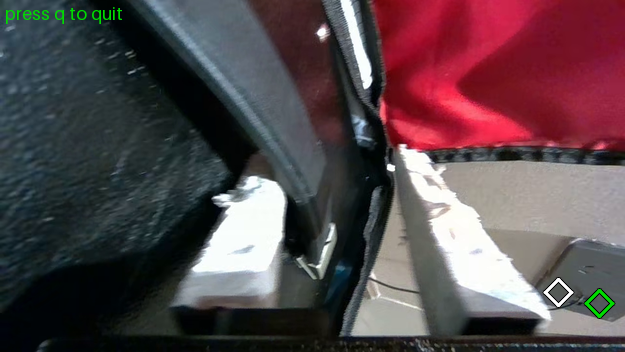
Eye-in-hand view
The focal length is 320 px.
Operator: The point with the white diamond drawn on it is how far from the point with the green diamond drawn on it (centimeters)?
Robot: It comes to 3.9 centimeters.
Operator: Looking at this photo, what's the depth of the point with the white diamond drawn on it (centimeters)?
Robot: The point with the white diamond drawn on it sits about 39.5 centimeters away.
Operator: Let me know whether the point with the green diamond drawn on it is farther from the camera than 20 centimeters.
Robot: Yes
